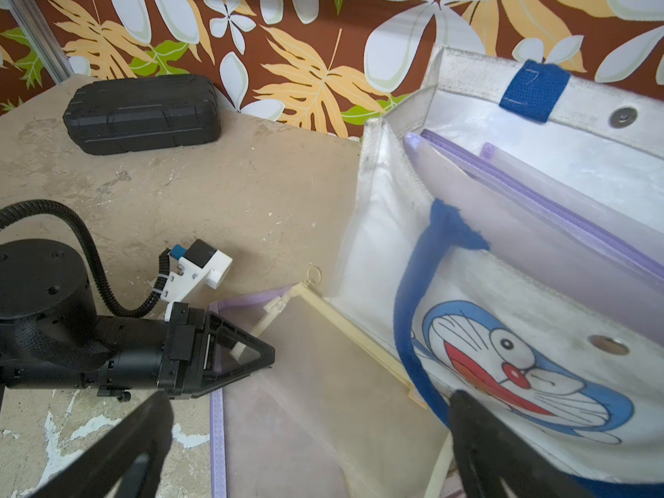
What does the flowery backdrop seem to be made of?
Printed fabric
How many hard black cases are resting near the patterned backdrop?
There is one hard black case.
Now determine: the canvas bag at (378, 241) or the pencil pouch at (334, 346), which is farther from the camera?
the pencil pouch
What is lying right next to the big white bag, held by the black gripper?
A translucent zippered pouch with a cream-coloured zip is next to the bag.
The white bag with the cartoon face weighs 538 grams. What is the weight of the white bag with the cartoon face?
538 grams
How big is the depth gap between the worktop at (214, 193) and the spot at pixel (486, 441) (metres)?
about 0.368 m
